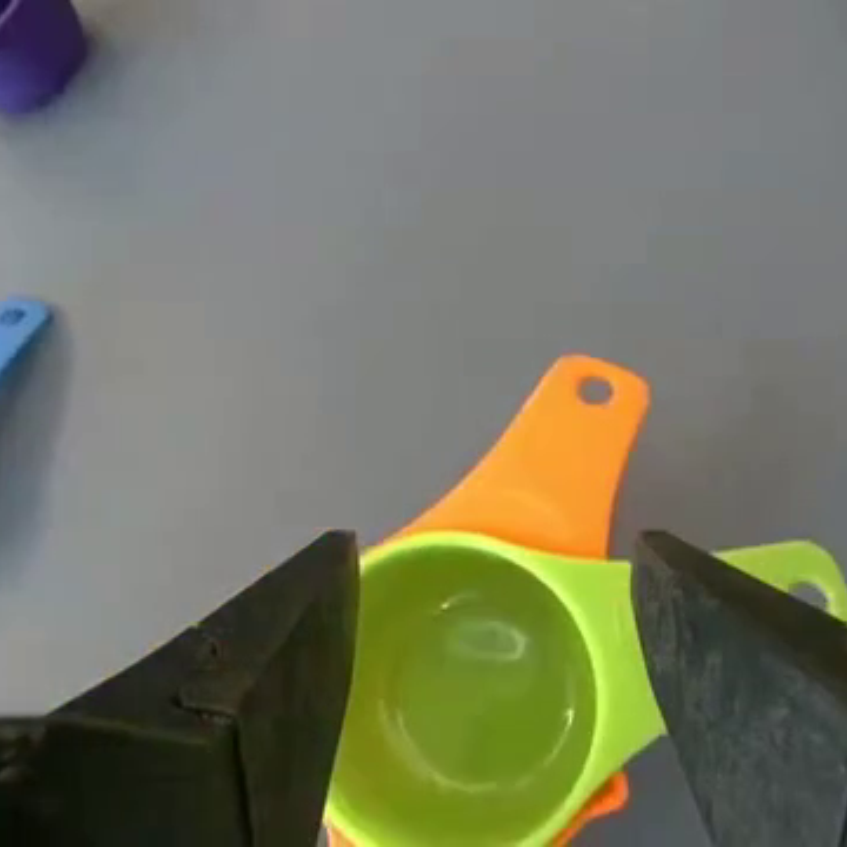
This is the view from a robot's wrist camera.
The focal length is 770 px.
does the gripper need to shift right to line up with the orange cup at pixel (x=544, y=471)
Yes.
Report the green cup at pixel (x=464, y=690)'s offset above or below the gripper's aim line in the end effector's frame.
Down 86 millimeters.
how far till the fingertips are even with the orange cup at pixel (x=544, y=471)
About 82 millimeters.
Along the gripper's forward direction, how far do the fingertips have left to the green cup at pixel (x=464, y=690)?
About 79 millimeters.
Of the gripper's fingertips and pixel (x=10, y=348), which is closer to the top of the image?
Pixel (x=10, y=348).
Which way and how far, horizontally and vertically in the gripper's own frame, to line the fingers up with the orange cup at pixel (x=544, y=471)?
Right 19 millimeters / down 21 millimeters.
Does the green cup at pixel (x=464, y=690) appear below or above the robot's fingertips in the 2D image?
Below.
